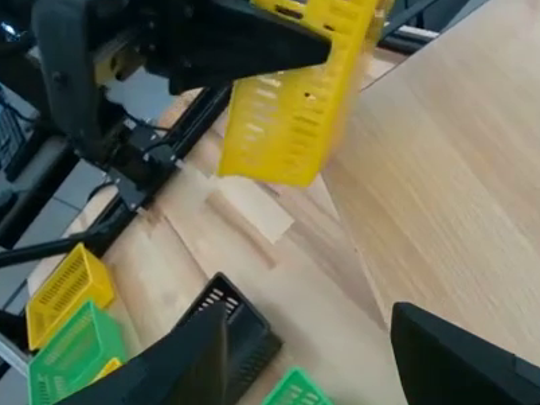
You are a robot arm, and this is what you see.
How much space is there between your fingertips and the black basket located at (219, 289)?
(A) 18.8 cm
(B) 40.2 cm

B

